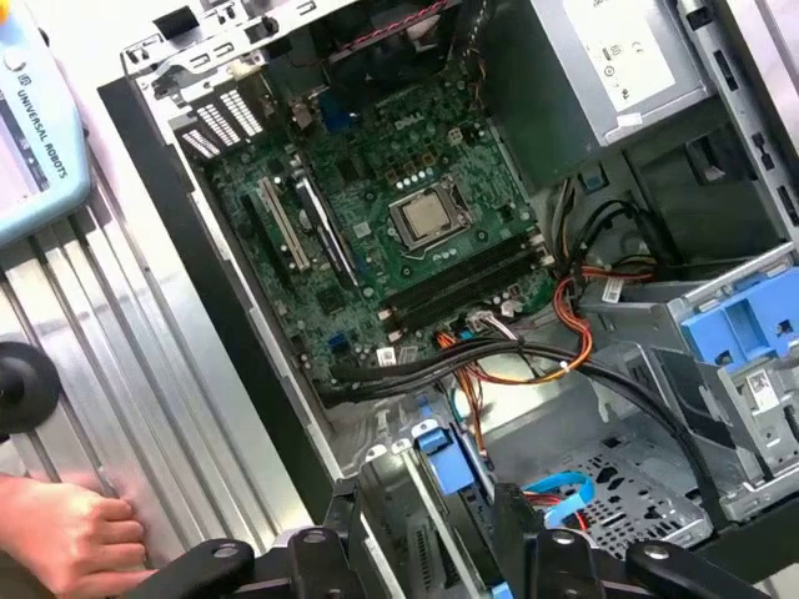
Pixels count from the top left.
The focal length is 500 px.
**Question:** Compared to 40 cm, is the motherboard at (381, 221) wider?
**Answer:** No

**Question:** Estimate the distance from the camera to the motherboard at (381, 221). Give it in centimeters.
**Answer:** 44.6 cm

